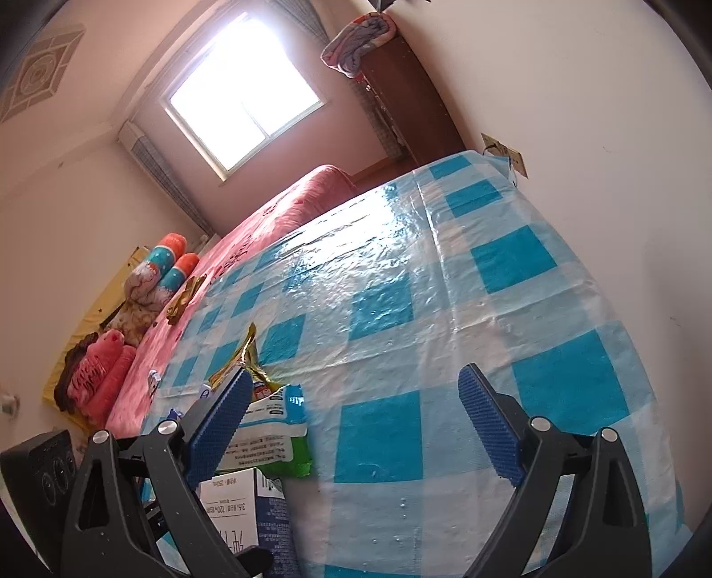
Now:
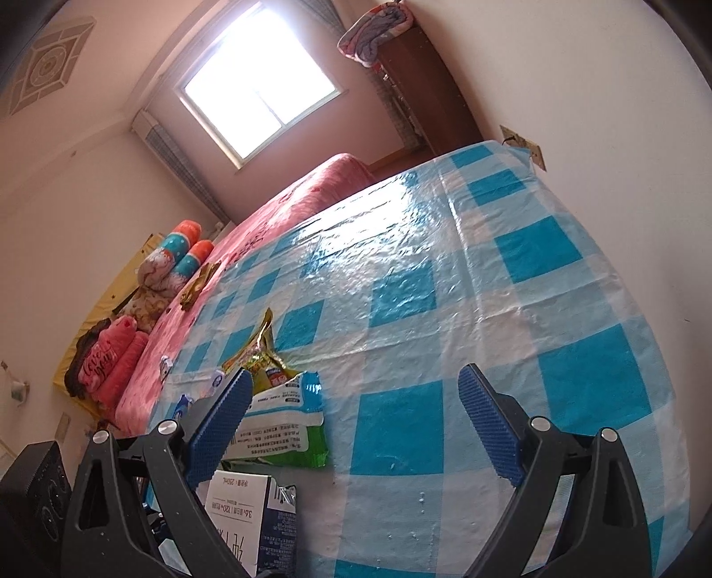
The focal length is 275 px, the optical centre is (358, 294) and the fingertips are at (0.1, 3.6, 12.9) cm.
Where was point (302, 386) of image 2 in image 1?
[286, 399]
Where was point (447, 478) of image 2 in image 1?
[427, 484]
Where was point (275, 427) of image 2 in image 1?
[261, 438]
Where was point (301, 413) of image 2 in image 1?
[286, 425]
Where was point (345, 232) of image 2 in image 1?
[326, 246]
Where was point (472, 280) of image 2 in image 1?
[448, 292]
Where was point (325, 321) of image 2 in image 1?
[308, 334]
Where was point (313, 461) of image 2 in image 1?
[298, 470]
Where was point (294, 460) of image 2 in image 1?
[280, 470]
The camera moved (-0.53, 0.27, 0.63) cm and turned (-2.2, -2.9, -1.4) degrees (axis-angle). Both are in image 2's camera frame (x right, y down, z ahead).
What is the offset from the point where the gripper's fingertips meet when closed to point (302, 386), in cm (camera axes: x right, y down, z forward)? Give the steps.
Match in image 1: (286, 399)
Lens distortion: small
Without the rotation = (286, 399) rotated by (2.2, 2.9, 1.4) degrees = (299, 384)
Disparity in x = 299 - 302 = -3 px, too small to triangulate
Estimated depth ≈ 18.5 cm
Right of the camera ≈ -4.0 cm
Down from the camera ≈ 6.5 cm
From the fingertips = (right, down, depth) - fingertips = (-4.0, 6.5, 18.5) - (0.1, 3.6, 12.9) = (-4.1, 2.9, 5.6) cm
If I closed now, would that point be between the fingertips? no
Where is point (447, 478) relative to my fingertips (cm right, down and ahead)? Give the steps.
Match in image 1: (427, 484)
Lens distortion: too large to triangulate
Estimated depth ≈ 11.0 cm
Right of the camera ≈ 4.4 cm
Down from the camera ≈ 9.2 cm
From the fingertips = (right, down, depth) - fingertips = (4.4, 9.2, 11.0) - (0.1, 3.6, 12.9) = (4.3, 5.6, -1.9) cm
If I closed now, would that point be between the fingertips? no
